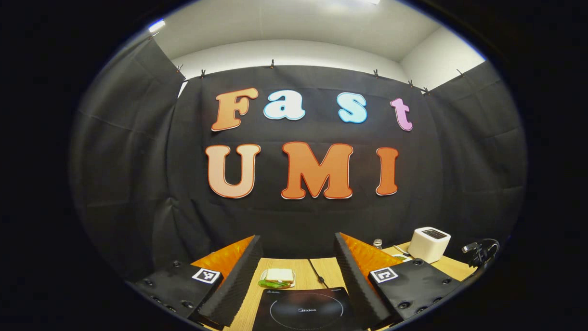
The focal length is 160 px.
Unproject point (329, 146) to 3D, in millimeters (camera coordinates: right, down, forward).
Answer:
(169, -103, 722)

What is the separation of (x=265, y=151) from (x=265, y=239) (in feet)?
1.67

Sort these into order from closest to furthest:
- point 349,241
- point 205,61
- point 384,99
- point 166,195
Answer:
1. point 349,241
2. point 166,195
3. point 384,99
4. point 205,61

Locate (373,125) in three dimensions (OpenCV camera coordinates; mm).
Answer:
(443, -255, 745)

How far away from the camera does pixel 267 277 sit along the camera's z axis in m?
0.43

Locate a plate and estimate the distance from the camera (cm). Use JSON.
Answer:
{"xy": [262, 275], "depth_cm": 46.7}

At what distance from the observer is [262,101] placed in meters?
0.78

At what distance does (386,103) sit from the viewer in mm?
787

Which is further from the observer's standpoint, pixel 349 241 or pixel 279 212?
pixel 279 212

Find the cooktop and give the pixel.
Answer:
(307,312)

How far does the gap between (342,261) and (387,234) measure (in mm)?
800

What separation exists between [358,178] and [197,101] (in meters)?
1.09

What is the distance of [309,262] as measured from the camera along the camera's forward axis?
60.7 cm

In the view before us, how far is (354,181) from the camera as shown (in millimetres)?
706

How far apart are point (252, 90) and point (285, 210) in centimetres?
79.2

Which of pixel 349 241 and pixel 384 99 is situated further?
pixel 384 99

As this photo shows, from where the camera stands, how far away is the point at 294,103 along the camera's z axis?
77.7 cm

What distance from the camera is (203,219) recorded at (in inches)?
27.59

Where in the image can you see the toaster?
(429,245)

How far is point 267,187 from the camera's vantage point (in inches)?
27.80

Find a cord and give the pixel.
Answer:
[320,278]
